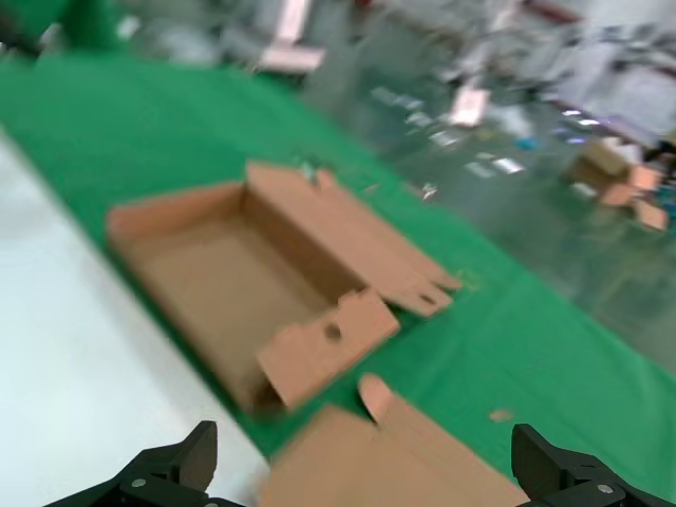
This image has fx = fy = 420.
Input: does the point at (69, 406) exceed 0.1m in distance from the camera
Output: Yep
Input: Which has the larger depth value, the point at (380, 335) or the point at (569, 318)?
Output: point at (569, 318)
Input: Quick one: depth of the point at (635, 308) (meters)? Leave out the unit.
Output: 2.49
